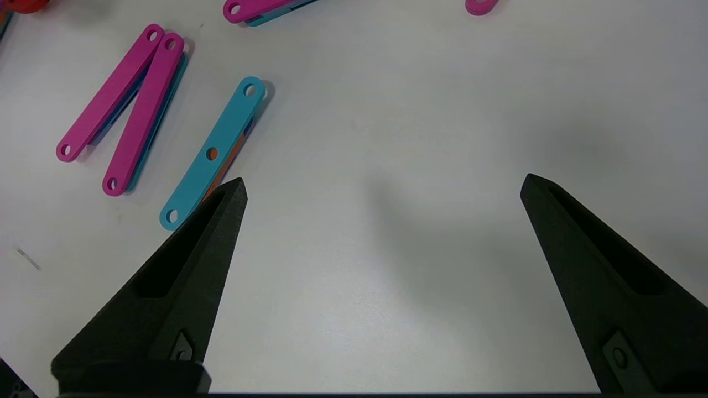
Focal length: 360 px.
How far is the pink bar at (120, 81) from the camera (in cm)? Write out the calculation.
Actual size ≈ 12.9 cm
Edge pixels: (61, 160), (161, 28)
Apparent size = √((161 − 61)² + (160 − 28)²) = 166 px
Distance = focal length × actual size ÷ apparent size = 360 × 12.9 ÷ 166 = 28.0 cm
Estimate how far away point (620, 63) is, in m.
0.199
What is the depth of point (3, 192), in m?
0.303
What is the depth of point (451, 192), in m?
0.211
